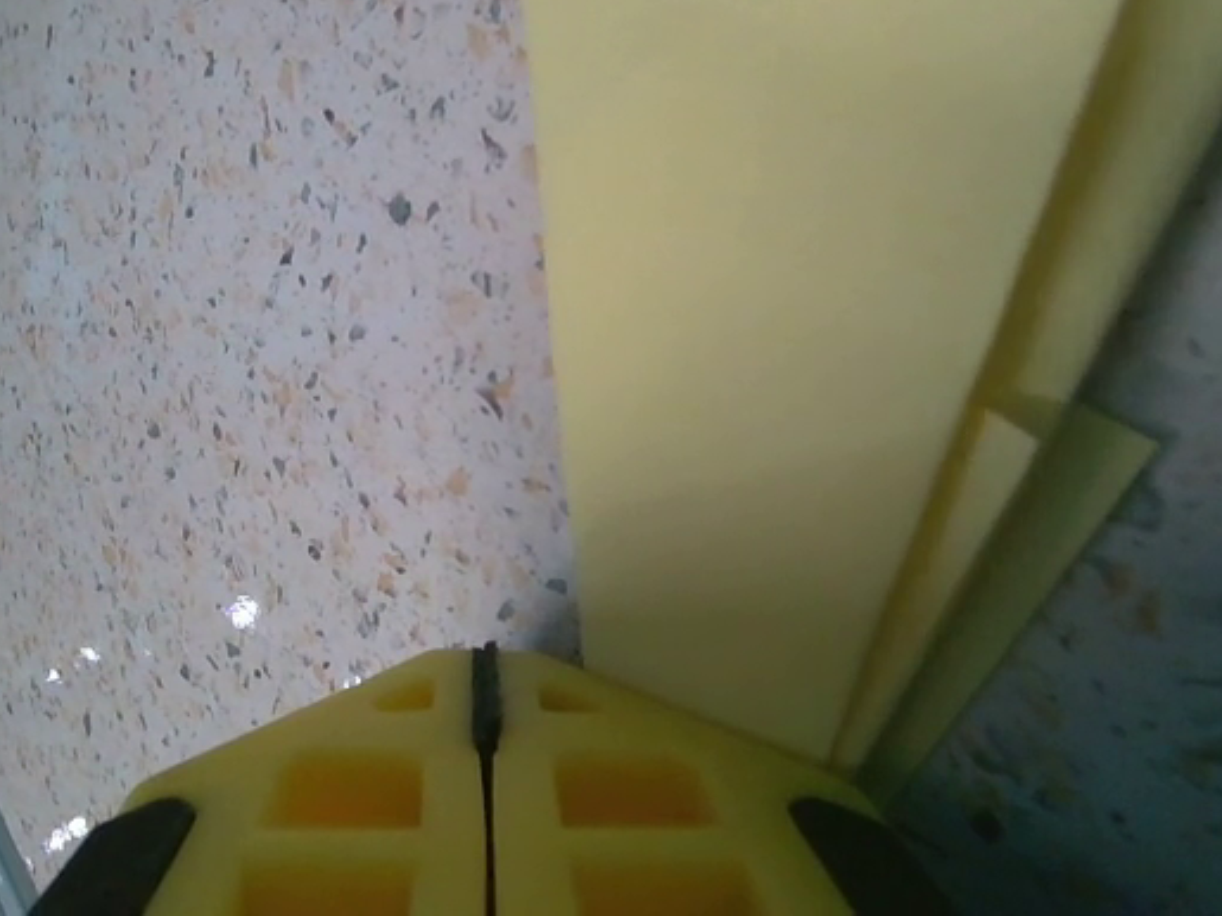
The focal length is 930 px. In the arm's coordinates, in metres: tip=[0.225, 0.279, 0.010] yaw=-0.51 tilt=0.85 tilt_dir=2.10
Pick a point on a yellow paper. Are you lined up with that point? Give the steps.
Yellow paper: pixel (822, 1)
Spot straight below the gripper: (524, 685)
Gap right in the image ≈ 0.031 m
Gap up in the image ≈ 0.063 m
Image right, in the arm's axes = (cos(yaw), sin(yaw)) = (cos(-0.51), sin(-0.51)) = (0.873, -0.488)
Image up, in the arm's axes = (-sin(yaw), cos(yaw)) = (0.488, 0.873)
Move = gap right × image right + gap up × image up = 0.031 × (0.873, -0.488) + 0.063 × (0.488, 0.873) = (0.058, 0.040) m
New position = tip + move = (0.225, 0.279) + (0.058, 0.040) = (0.283, 0.319) m
Distance to move = √(0.058² + 0.040²) = 0.070 m
Lined up (within 0.02 m)? 0.070 ≥ 0.02, so no
